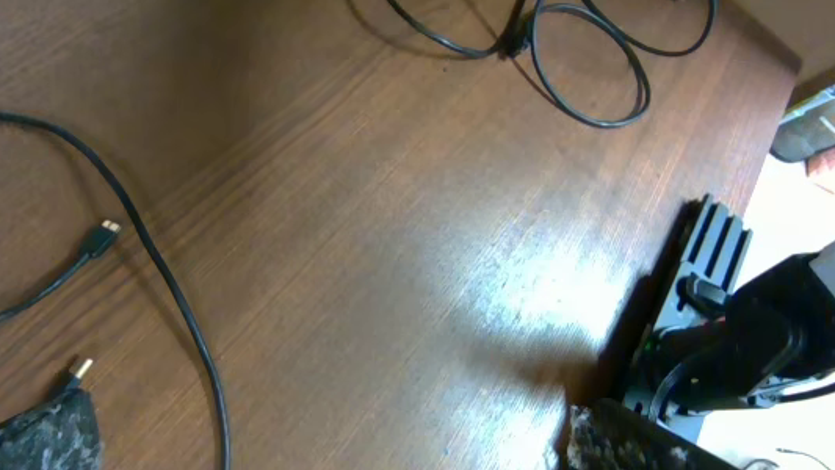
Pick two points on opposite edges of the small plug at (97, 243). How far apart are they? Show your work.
True size: about 2.7 cm
Edges: (90, 258), (108, 221)
Size in the image = sqrt((108 - 90)^2 + (258 - 221)^2) = 41 px
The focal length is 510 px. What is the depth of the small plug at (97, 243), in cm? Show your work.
Distance from the camera = focal length * true size / size in the image = 510 * 2.7 / 41 = 33.6 cm
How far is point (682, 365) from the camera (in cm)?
38.3
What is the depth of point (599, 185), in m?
0.491
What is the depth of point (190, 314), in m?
0.340
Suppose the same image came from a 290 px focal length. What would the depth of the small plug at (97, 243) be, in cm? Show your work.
Distance from the camera = focal length * true size / size in the image = 290 * 2.7 / 41 = 19.1 cm
